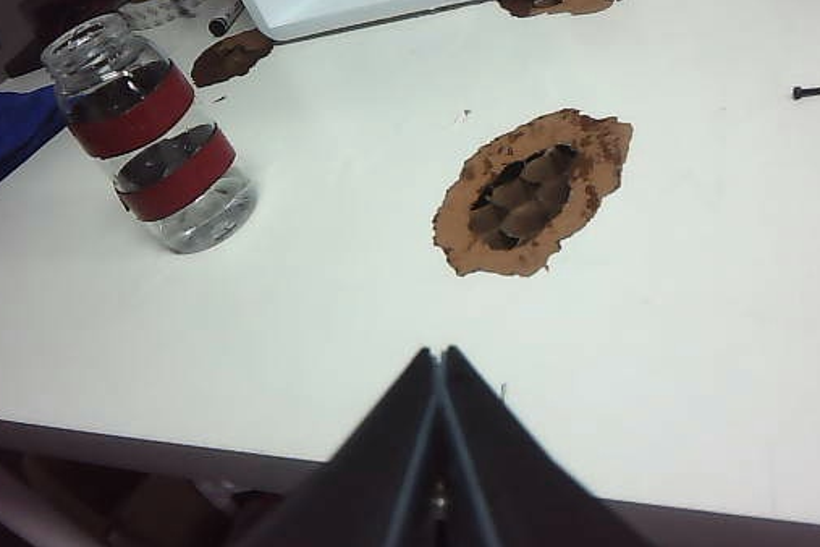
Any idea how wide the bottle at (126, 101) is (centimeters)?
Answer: 6.0
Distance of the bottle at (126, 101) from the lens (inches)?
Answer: 14.7
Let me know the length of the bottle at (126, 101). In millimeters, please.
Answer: 134
